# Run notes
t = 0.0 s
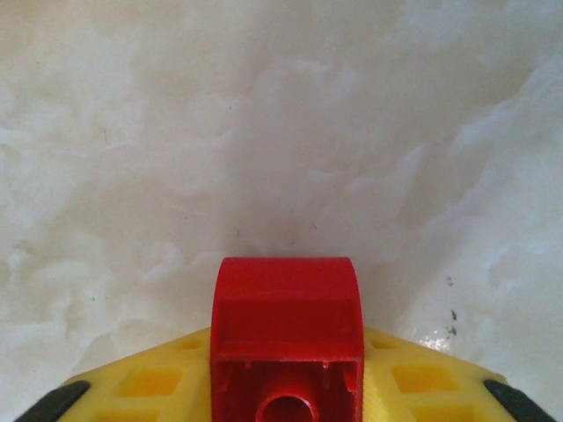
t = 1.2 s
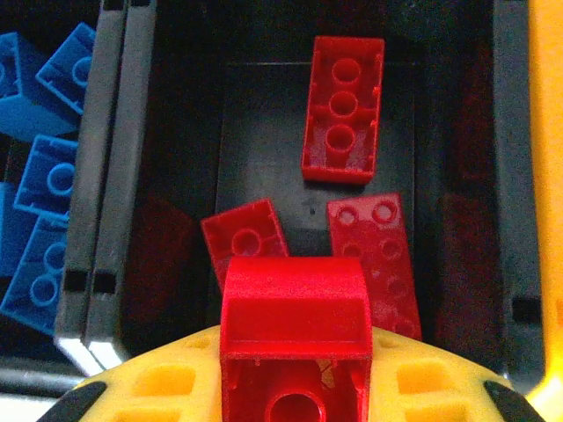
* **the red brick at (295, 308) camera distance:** 67 mm
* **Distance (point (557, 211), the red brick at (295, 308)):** 72 mm
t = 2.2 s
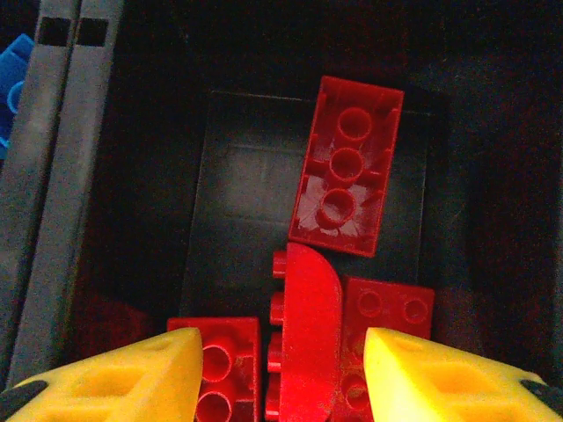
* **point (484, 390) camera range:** 64 mm
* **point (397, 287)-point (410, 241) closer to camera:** point (397, 287)
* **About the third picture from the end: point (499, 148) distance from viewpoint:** 90 mm
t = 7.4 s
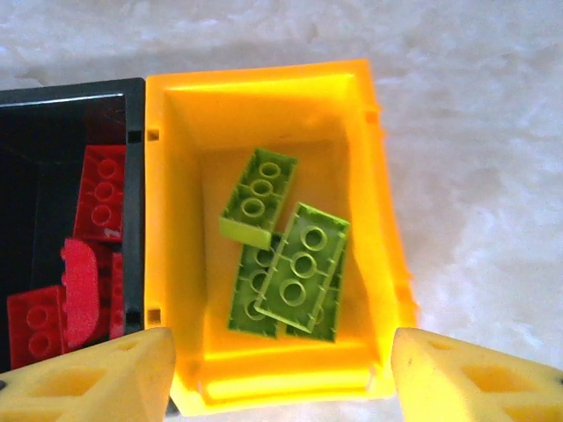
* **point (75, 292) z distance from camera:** 204 mm
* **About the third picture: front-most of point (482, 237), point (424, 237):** point (482, 237)
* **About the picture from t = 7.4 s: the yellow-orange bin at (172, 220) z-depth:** 175 mm
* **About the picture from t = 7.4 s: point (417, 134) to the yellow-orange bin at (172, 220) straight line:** 187 mm
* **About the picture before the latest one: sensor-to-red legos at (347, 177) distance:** 133 mm
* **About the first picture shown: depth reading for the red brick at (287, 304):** 73 mm
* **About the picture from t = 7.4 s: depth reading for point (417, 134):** 257 mm
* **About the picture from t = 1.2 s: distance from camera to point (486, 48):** 101 mm
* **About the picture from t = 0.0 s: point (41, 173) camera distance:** 91 mm
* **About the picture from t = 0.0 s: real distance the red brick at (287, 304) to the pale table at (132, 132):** 59 mm
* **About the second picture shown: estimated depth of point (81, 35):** 151 mm
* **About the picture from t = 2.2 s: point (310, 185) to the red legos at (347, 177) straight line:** 15 mm
